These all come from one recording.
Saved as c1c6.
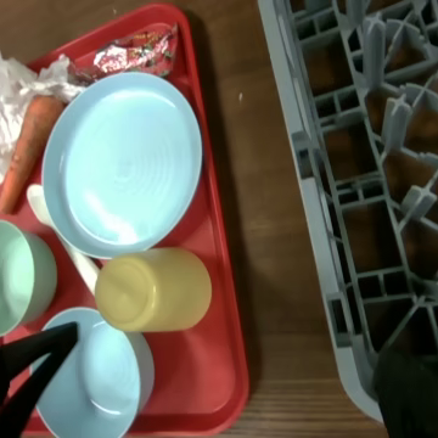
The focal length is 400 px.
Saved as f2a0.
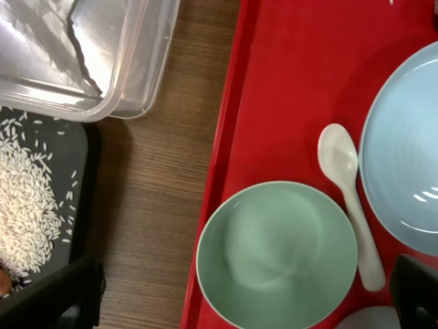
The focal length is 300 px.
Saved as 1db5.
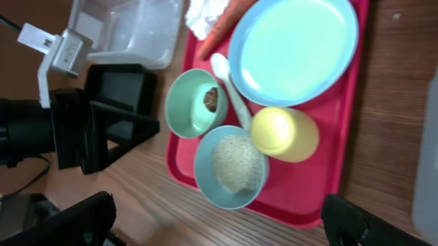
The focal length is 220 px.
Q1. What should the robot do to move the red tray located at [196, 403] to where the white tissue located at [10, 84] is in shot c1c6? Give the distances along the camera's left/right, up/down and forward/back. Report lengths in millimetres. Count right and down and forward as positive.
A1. (-199, -306, +81)

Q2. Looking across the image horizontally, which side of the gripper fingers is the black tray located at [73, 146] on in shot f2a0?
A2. left

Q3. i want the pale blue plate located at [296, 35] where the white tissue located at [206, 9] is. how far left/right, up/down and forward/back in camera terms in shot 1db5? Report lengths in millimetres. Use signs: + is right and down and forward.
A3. (-139, -79, +81)

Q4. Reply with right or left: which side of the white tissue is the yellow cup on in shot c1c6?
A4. right

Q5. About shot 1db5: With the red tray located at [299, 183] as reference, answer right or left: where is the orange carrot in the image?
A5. left

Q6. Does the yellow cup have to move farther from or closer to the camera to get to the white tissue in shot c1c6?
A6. farther

